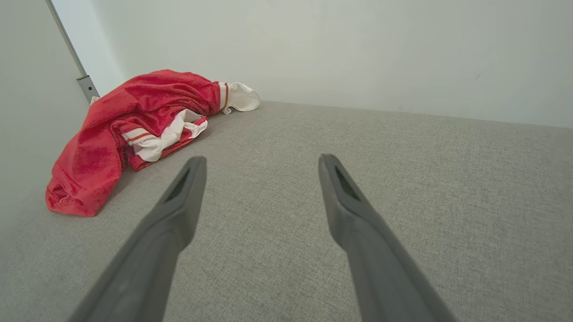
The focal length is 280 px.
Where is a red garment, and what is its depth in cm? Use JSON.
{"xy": [143, 104], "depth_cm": 39.9}
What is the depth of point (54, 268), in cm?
26.8
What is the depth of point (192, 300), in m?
0.20
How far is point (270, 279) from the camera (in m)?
0.20
